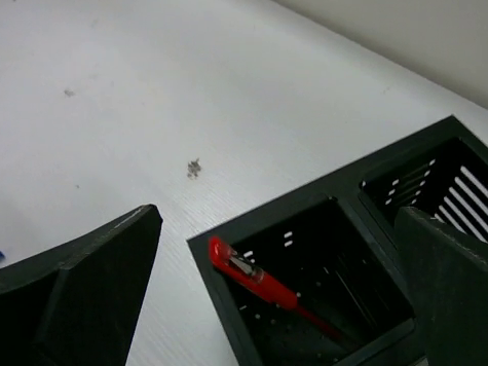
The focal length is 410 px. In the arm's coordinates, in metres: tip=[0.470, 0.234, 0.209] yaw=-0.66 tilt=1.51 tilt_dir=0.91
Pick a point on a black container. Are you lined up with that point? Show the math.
Black container: pixel (321, 238)
Going straight down, the gripper lands at: (280, 301)
Error right in the image ≈ 0.026 m
Error up in the image ≈ 0.046 m
Image right, in the arm's axes = (cos(yaw), sin(yaw)) = (cos(-0.66), sin(-0.66)) = (0.790, -0.613)
Image up, in the arm's axes = (-sin(yaw), cos(yaw)) = (0.613, 0.790)
Move = error right · image right + error up · image up = 0.026 · (0.790, -0.613) + 0.046 · (0.613, 0.790) = (0.049, 0.020) m
Target = tip + move = (0.470, 0.234) + (0.049, 0.020) = (0.519, 0.254) m
Distance to move = √(0.049² + 0.020²) = 0.053 m
Lined up (within 0.02 m)? 0.053 ≥ 0.02, so no
